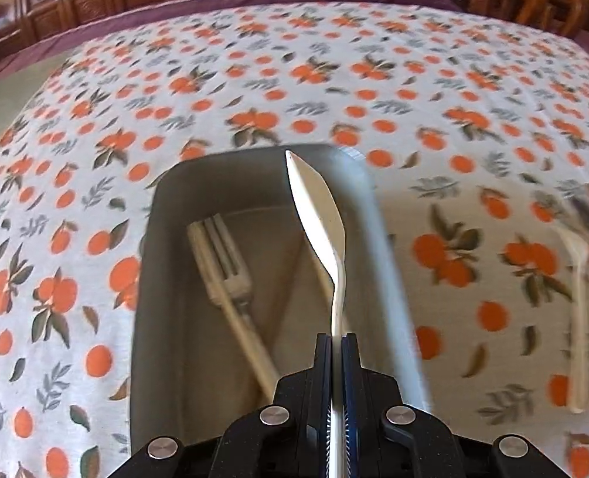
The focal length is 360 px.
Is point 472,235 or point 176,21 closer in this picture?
point 472,235

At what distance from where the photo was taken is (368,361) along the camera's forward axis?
18.5cm

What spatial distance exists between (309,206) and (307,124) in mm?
199

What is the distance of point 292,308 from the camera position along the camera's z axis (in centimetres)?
20.6

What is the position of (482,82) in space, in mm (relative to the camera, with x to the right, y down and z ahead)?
(216, -189, 356)

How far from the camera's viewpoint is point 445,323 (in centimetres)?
19.5

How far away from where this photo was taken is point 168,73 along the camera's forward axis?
0.392 metres

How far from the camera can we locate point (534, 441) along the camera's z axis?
145mm

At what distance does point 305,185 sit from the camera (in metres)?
0.133

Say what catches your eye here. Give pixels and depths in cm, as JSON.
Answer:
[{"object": "cream spoon", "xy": [316, 214], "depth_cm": 12.8}, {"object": "cream fork", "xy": [220, 255], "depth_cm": 21.5}, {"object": "grey tray", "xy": [147, 279], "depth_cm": 16.9}]

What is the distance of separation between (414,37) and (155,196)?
42.7 cm

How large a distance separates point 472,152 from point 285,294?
0.205 metres

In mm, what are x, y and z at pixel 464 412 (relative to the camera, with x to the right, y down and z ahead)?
(90, 94, 163)

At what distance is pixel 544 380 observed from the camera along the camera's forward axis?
0.165 meters

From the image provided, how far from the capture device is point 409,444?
6.4cm

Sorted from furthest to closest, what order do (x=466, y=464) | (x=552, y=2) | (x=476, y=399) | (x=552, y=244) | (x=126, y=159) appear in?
1. (x=552, y=2)
2. (x=126, y=159)
3. (x=552, y=244)
4. (x=476, y=399)
5. (x=466, y=464)

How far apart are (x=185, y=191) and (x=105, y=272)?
8.6 cm

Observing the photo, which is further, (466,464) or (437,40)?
(437,40)
